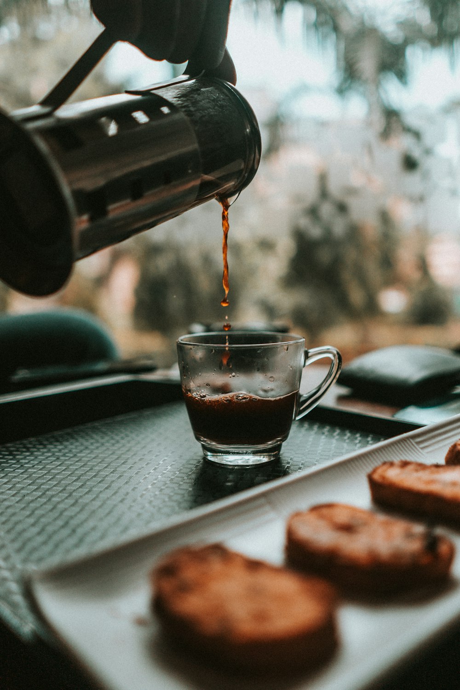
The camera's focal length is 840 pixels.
Prompt: Please check if the glass mug at (247, 391)'s width goes beyond 6 cm. Write 1 for yes and 0 for no.
Response: 1

Prompt: How long is the cup handle at (325, 382) at its longest point in centimetres?
Response: 5.0 cm

Prompt: How much jaw opening does the cup handle at (325, 382) require in centimetres?
Response: 2.2 cm

Prompt: What is the longest measurement of the round toast piece at (244, 610) in centimetres?
Response: 7.6 cm

